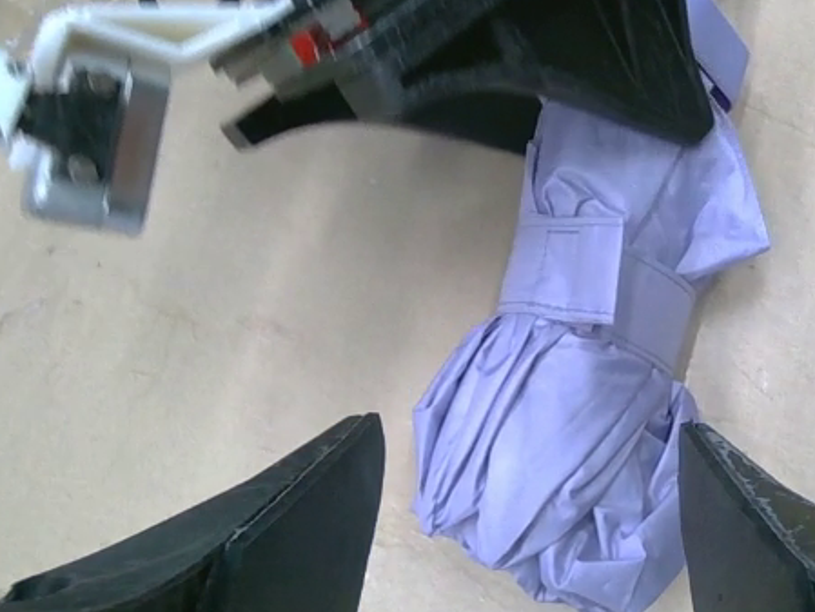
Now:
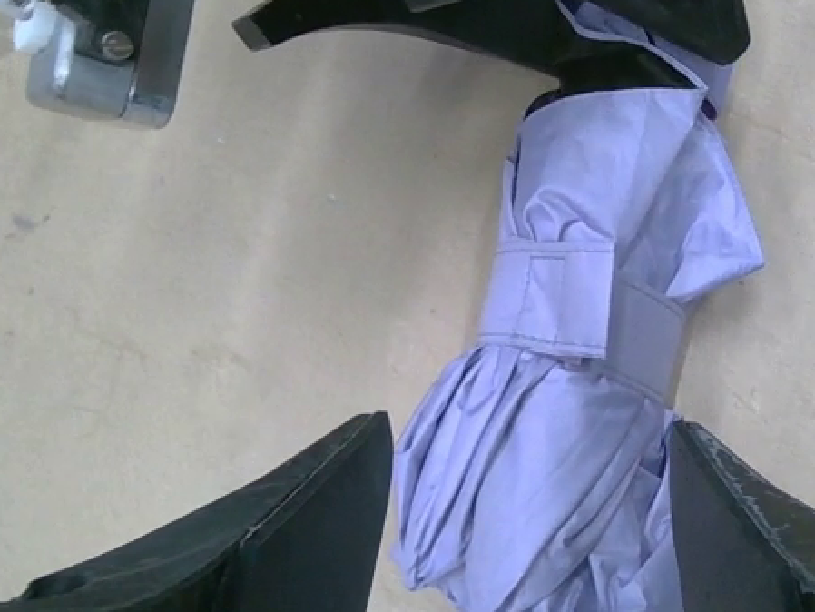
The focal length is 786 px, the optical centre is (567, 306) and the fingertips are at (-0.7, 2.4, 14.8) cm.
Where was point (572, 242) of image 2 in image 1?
[586, 217]
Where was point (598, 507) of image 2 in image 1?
[603, 464]
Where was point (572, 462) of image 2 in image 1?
[581, 420]
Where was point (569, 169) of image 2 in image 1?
[585, 151]
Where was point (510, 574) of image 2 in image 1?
[519, 521]
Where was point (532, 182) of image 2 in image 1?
[552, 162]
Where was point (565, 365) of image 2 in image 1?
[577, 332]
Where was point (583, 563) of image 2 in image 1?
[588, 515]
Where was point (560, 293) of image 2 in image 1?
[573, 264]
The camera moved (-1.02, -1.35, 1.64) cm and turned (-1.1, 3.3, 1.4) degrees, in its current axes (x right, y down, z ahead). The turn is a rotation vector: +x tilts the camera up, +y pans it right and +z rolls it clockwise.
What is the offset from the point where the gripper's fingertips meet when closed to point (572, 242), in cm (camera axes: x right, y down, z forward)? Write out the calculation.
Match in image 1: (586, 217)
Lens distortion: small
Corrected for the turn = (586, 217) rotated by (1.1, -3.3, -1.4) degrees = (538, 202)
Disparity in y = 202 - 242 = -40 px
Pixels from centre = 202 - 306 = -104 px
Depth = (focal length × move down - pixels from centre × move ahead) / disparity = (786 × (-1.35) - (-104) × 1.64) / (-40) = (-1061.1 - (-170.56)) / (-40) = -890.54 / (-40) = 22.3 cm
Right of the camera = (x - centre x) × depth / focal length = (572 - 567) × 22.3 / 786 = 0.1 cm
Down from the camera = (y - centre y) × depth / focal length = (242 - 306) × 22.3 / 786 = -1.8 cm
Offset = (right, down, depth) - fingertips = (0.1, -1.8, 22.3) - (-0.7, 2.4, 14.8) = (0.8, -4.2, 7.5) cm
If I closed now, would that point be between the fingertips? no
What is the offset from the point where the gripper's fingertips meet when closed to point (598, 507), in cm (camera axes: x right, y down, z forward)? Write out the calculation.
Match in image 1: (603, 464)
Lens distortion: small
Corrected for the turn = (603, 464) rotated by (1.1, -3.3, -1.4) degrees = (561, 448)
Disparity in y = 448 - 507 = -59 px
Pixels from centre = 448 - 306 = 142 px
Depth = (focal length × move down - pixels from centre × move ahead) / disparity = (786 × (-1.35) - 142 × 1.64) / (-59) = (-1061.1 - 232.88) / (-59) = -1293.98 / (-59) = 21.9 cm
Right of the camera = (x - centre x) × depth / focal length = (598 - 567) × 21.9 / 786 = 0.9 cm
Down from the camera = (y - centre y) × depth / focal length = (507 - 306) × 21.9 / 786 = 5.6 cm
Offset = (right, down, depth) - fingertips = (0.9, 5.6, 21.9) - (-0.7, 2.4, 14.8) = (1.6, 3.2, 7.1) cm
If I closed now, would that point be between the fingertips? no
